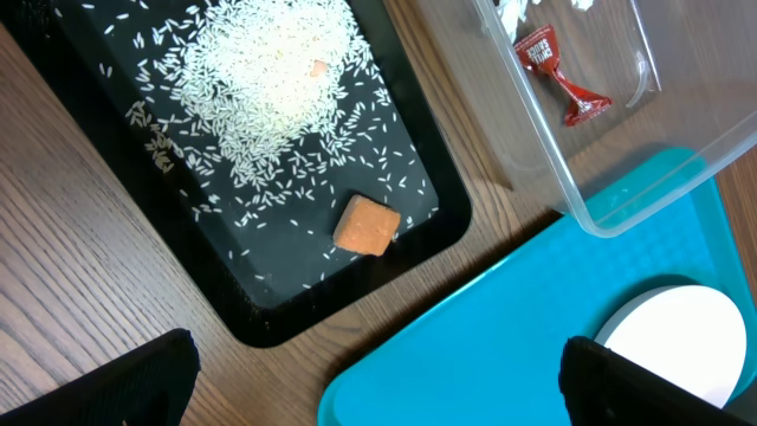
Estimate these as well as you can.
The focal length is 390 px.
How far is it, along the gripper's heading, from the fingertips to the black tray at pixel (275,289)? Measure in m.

0.167 m.

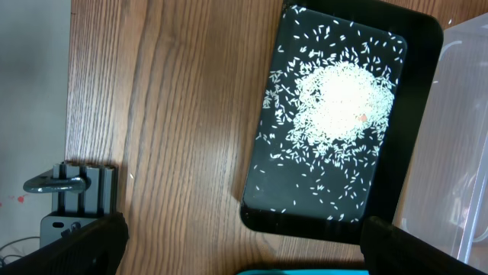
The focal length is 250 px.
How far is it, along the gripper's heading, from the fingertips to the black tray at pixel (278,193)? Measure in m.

0.179 m.

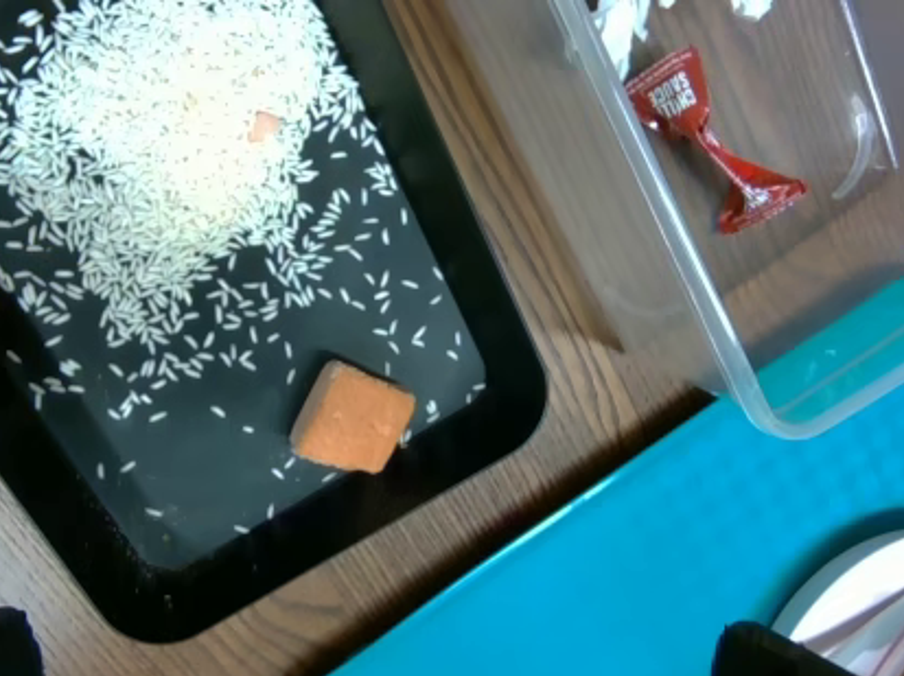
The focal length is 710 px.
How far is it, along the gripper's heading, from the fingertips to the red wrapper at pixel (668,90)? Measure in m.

0.232 m.

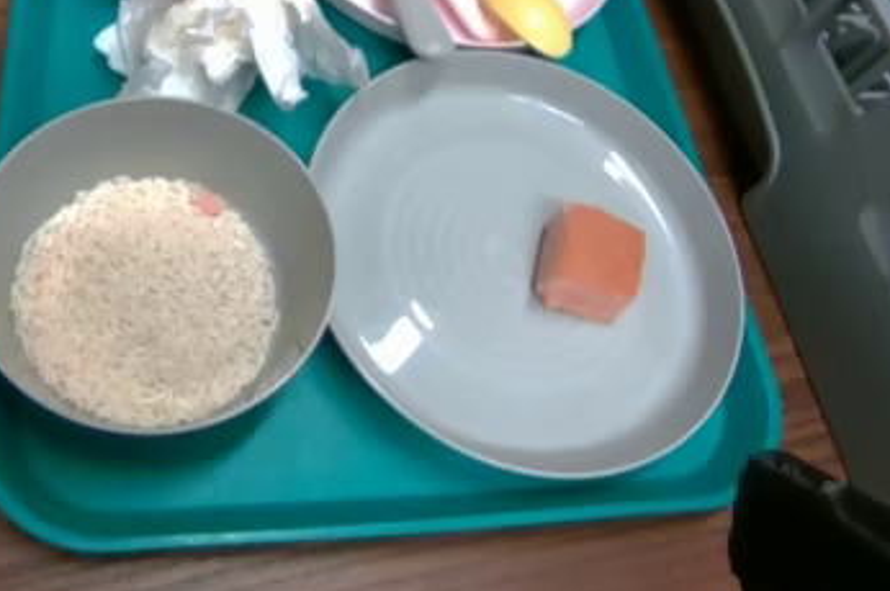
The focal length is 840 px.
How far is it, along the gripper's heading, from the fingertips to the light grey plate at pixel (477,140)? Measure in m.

0.272 m.

